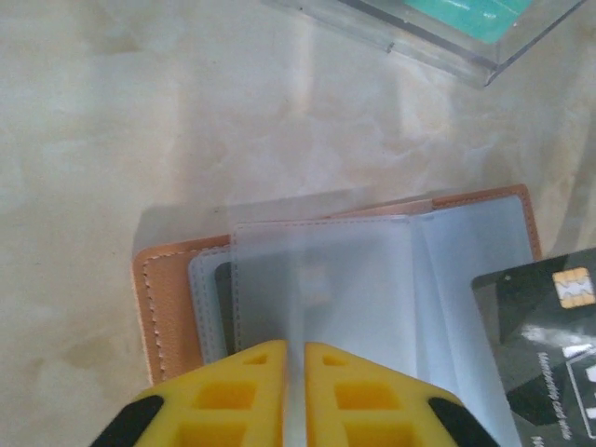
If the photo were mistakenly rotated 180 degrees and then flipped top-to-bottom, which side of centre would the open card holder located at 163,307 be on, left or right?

Right

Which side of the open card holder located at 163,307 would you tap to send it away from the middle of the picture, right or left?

Right

